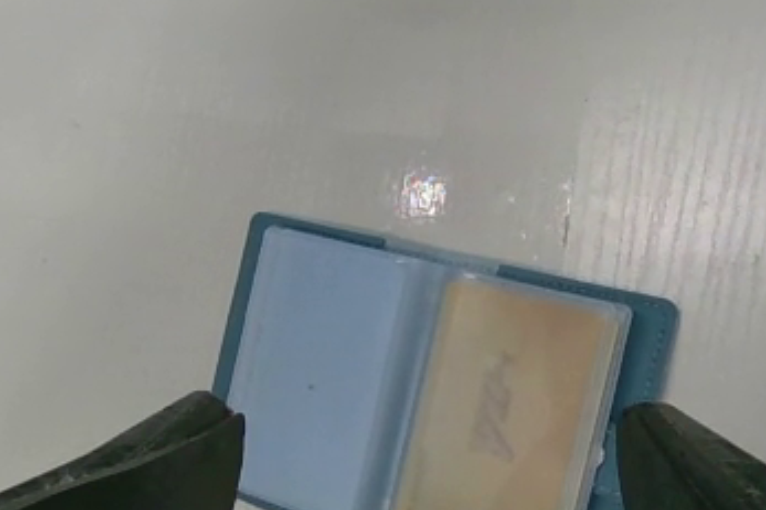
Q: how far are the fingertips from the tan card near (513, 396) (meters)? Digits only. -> 0.127
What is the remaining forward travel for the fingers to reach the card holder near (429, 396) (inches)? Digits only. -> 3.2
